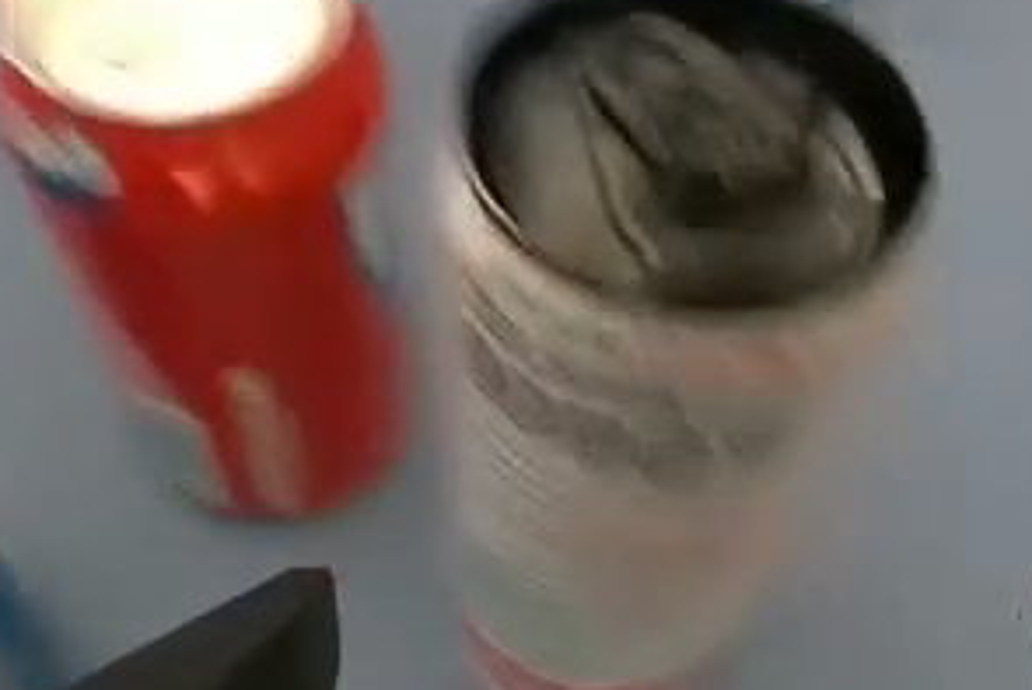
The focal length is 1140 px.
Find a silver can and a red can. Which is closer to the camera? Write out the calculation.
Silver can: pixel (694, 145), depth ≈ 12.6 cm
Red can: pixel (190, 78), depth ≈ 16.7 cm
Depths: 12.6 < 16.7
Closer: silver can
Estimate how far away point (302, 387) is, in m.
0.215
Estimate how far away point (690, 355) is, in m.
0.112
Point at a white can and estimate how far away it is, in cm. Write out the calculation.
Location: (638, 408)
Edge pixels: (460, 333), (839, 398)
Size in pixels = √((839 - 460)² + (398 - 333)²) = 385 px
Real size ≈ 4.1 cm
Distance from the camera = focal length × real size / size in pixels = 1140 × 4.1 / 385 = 12.1 cm
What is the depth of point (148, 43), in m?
0.171
